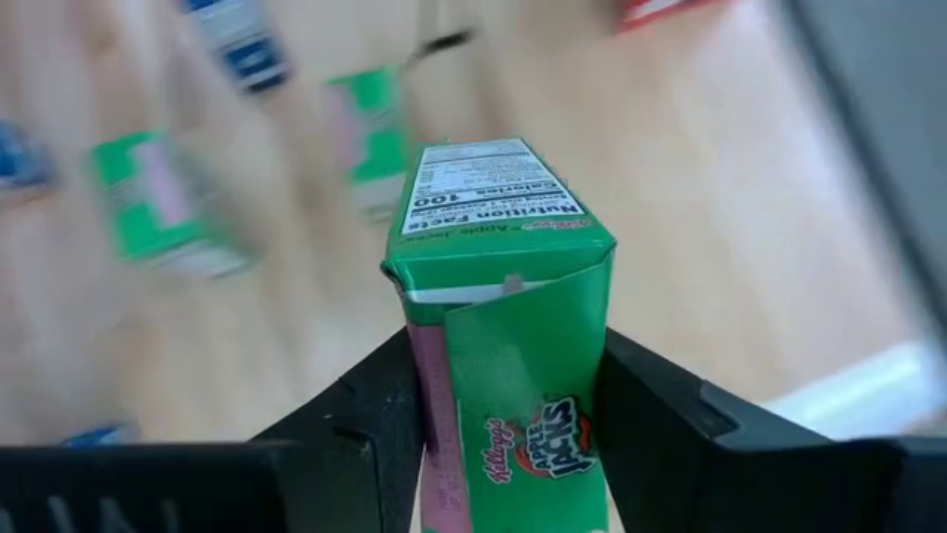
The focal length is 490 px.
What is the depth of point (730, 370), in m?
0.28
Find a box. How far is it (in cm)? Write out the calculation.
Location: (497, 261)
Edge pixels: (412, 336), (604, 336)
Size in pixels = 604 - 412 = 192 px
True size ≈ 3.3 cm
Depth = focal length · true size / size in pixels = 490 · 3.3 / 192 = 8.4 cm
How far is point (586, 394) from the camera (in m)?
0.09
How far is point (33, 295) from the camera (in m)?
0.38
